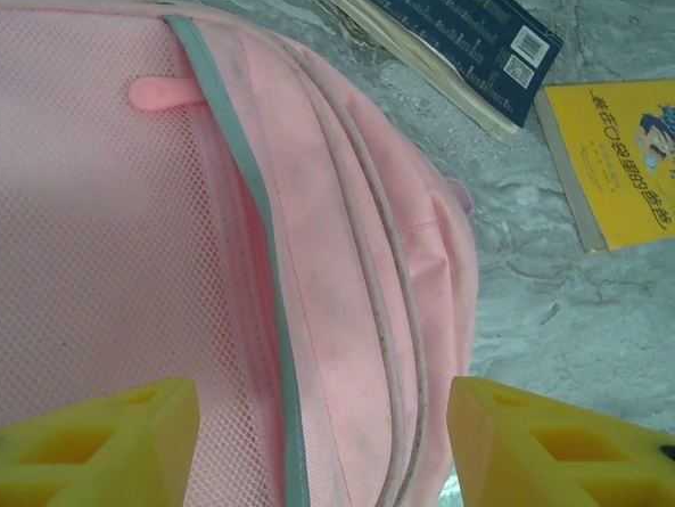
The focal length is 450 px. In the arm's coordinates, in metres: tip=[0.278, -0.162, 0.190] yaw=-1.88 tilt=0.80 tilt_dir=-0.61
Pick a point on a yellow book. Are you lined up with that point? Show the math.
Yellow book: pixel (618, 165)
Spot straight below the gripper: (268, 392)
Offset right in the image ≈ 0.305 m
Offset up in the image ≈ 0.170 m
Image right, in the arm's axes = (cos(yaw), sin(yaw)) = (cos(-1.88), sin(-1.88)) = (-0.304, -0.953)
Image up, in the arm's axes = (-sin(yaw), cos(yaw)) = (0.953, -0.304)
Move = offset right × image right + offset up × image up = 0.305 × (-0.304, -0.953) + 0.170 × (0.953, -0.304) = (0.069, -0.342) m
Target = tip + move = (0.278, -0.162) + (0.069, -0.342) = (0.347, -0.504) m
Length of the move = √(0.069² + (-0.342)²) = 0.349 m
Lined up (within 0.02 m)? 0.349 ≥ 0.02, so no
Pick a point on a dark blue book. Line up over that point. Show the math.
Dark blue book: pixel (447, 29)
Spot straight below the gripper: (268, 392)
Offset right in the image ≈ 0.153 m
Offset up in the image ≈ 0.269 m
Image right, in the arm's axes = (cos(yaw), sin(yaw)) = (cos(-1.88), sin(-1.88)) = (-0.304, -0.953)
Image up, in the arm's axes = (-sin(yaw), cos(yaw)) = (0.953, -0.304)
Move = offset right × image right + offset up × image up = 0.153 × (-0.304, -0.953) + 0.269 × (0.953, -0.304) = (0.210, -0.228) m
Target = tip + move = (0.278, -0.162) + (0.210, -0.228) = (0.488, -0.390) m
Length of the move = √(0.210² + (-0.228)²) = 0.310 m
Lined up before the move (within 0.02 m)? 0.310 ≥ 0.02, so no
